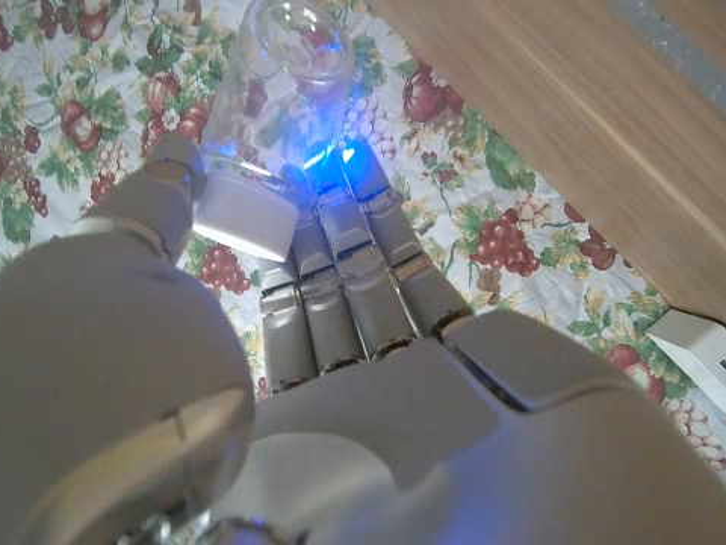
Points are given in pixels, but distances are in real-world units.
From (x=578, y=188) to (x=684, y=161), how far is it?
0.15 meters

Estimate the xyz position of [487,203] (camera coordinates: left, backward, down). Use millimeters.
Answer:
(-171, -493, -88)

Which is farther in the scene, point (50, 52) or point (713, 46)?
point (50, 52)

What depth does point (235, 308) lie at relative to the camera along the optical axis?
1.701 feet

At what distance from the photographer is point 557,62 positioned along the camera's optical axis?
0.30 m

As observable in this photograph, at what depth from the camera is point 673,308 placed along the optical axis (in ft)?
1.62

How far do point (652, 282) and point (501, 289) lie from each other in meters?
0.19

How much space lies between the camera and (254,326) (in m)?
0.52

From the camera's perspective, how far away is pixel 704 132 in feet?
0.84

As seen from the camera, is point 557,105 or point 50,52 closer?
point 557,105

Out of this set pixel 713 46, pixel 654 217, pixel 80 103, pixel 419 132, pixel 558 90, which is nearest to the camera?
pixel 713 46

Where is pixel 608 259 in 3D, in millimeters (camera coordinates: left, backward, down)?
(-333, -499, -15)

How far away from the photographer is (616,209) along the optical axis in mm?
413

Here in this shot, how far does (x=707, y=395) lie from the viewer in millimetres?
512

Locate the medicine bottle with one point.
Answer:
(285, 43)

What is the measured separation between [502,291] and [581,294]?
0.11 meters

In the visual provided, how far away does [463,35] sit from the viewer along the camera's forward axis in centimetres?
37.5

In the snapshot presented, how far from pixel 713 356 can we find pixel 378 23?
56.5 centimetres
